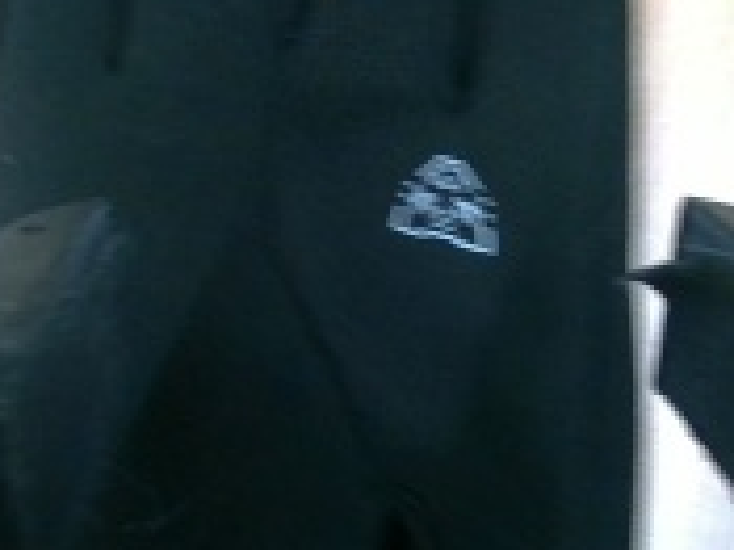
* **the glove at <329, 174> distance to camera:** 15.5 cm
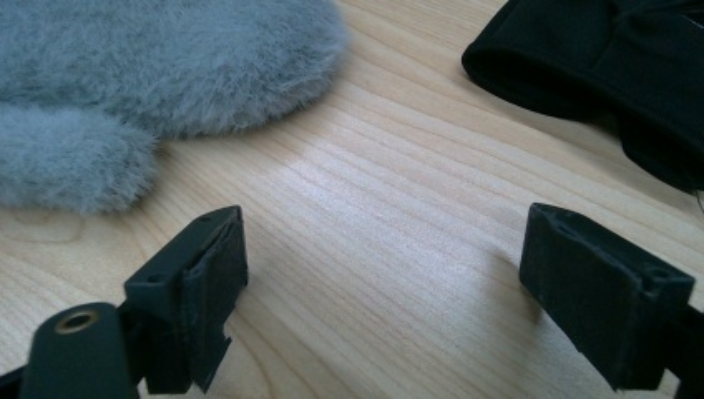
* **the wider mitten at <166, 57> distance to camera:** 11.0 cm
